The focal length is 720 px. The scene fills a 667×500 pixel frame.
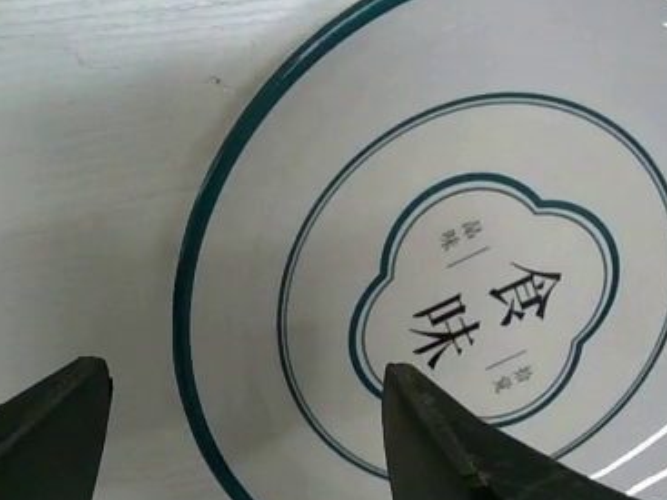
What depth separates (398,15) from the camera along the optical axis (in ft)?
0.581

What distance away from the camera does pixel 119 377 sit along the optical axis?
0.647 feet

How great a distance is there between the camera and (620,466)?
0.242 meters

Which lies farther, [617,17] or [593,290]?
[593,290]

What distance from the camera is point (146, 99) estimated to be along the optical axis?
0.177m

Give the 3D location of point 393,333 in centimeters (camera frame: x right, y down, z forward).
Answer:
(1.7, 2.4, 20.7)

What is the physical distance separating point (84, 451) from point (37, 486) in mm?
26

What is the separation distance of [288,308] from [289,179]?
0.119 feet

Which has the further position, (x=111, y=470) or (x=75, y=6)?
(x=111, y=470)

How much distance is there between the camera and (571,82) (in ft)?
0.647

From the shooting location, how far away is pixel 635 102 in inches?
7.98

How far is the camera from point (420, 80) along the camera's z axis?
0.605 feet

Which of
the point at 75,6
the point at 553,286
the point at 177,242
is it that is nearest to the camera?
the point at 75,6

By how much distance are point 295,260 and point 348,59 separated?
0.175 ft

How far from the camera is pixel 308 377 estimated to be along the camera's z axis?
0.664 ft

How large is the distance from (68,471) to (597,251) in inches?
6.31

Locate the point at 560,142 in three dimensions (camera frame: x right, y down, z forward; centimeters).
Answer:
(6.1, -2.9, 20.2)

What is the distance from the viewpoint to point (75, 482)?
4.79 inches

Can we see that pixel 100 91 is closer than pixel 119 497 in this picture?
Yes

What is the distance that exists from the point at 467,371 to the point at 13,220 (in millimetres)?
136

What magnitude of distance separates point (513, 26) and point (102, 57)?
0.338ft

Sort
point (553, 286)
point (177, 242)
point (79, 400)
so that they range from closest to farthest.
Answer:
point (79, 400) → point (177, 242) → point (553, 286)

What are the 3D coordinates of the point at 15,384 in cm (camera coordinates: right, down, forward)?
(-8.9, 3.8, 19.2)
